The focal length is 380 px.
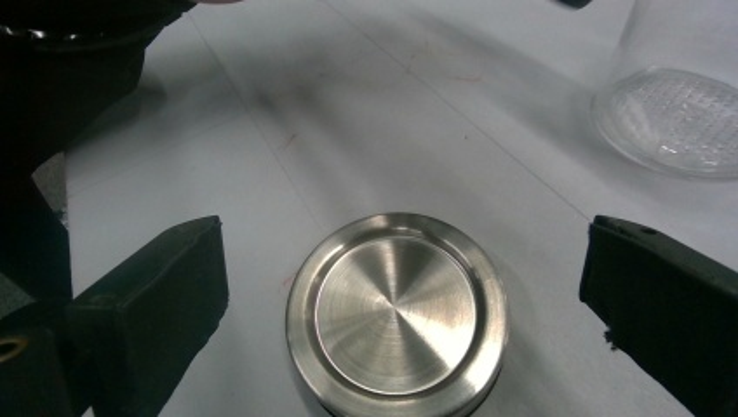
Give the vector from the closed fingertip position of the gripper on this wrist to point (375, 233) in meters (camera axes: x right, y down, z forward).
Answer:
(-0.006, 0.003, 0.025)

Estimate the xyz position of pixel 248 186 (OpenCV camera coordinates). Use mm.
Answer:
(-59, -10, 186)

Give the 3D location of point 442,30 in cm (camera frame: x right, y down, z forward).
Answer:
(4.7, -11.3, 24.0)

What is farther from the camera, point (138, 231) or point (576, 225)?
point (138, 231)

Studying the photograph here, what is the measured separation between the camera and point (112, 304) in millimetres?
58

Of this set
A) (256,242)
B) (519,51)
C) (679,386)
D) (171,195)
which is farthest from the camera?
(519,51)

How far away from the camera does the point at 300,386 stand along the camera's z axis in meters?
0.129

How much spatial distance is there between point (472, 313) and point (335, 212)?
7.7cm

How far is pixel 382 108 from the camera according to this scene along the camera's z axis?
205mm

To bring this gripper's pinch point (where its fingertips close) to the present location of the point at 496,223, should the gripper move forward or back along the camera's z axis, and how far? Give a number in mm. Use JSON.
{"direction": "forward", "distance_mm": 43}

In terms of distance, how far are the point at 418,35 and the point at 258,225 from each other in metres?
0.159

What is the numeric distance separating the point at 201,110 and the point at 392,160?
125mm

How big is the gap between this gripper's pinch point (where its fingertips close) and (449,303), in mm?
30

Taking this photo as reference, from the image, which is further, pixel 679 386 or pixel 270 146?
pixel 270 146

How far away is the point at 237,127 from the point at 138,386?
0.173 metres

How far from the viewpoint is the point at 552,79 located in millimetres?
201

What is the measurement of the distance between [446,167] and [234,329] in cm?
11.4

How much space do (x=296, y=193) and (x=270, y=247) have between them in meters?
0.030

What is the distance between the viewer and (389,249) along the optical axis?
134mm

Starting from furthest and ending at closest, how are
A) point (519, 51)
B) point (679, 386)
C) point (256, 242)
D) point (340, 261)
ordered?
point (519, 51) → point (256, 242) → point (340, 261) → point (679, 386)

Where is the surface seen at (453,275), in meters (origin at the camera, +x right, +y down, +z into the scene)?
(0.028, 0.022, 0.125)

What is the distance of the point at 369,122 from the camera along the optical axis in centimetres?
20.0

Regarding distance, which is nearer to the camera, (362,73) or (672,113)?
(672,113)

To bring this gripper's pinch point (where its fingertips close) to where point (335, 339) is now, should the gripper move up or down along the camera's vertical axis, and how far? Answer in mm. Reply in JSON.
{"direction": "down", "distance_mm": 35}

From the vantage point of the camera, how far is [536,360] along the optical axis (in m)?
0.123

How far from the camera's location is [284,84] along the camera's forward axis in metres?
0.229

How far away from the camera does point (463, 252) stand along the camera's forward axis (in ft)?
0.421
